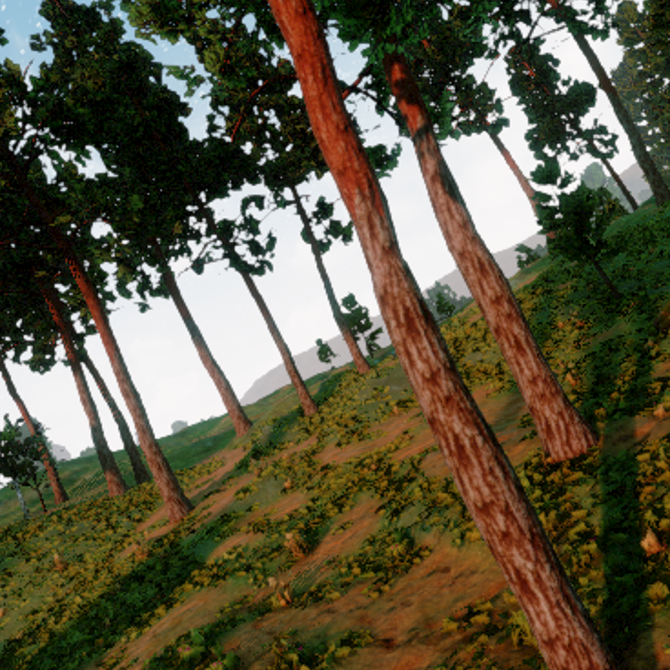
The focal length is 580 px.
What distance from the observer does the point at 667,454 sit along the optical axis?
9242 mm

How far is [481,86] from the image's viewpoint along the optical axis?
4352cm

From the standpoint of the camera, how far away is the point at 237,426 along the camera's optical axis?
136 feet

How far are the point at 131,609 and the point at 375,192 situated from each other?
56.5ft

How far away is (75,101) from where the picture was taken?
23952 millimetres

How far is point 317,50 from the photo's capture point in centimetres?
633

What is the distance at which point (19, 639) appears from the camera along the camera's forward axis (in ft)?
73.8

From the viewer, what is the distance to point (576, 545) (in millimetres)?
9159

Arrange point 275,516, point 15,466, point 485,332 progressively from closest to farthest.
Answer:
point 275,516, point 485,332, point 15,466

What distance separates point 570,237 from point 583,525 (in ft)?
49.0

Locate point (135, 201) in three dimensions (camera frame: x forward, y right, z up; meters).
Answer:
(26.29, -8.88, 6.08)

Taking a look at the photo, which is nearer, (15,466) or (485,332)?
(485,332)

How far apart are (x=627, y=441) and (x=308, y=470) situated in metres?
13.8

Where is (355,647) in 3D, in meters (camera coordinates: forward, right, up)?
(10.23, 0.39, -5.24)

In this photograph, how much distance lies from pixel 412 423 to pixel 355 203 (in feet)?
56.9

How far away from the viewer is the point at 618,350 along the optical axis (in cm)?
1783

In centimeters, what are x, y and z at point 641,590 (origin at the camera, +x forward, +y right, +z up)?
(774, 407, -335)

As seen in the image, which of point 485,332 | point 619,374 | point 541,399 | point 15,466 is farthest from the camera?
point 15,466

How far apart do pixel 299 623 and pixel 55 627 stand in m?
12.2

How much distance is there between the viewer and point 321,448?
25.5m

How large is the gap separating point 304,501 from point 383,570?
7410mm

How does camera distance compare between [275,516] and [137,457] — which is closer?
[275,516]

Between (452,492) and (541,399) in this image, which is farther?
(452,492)
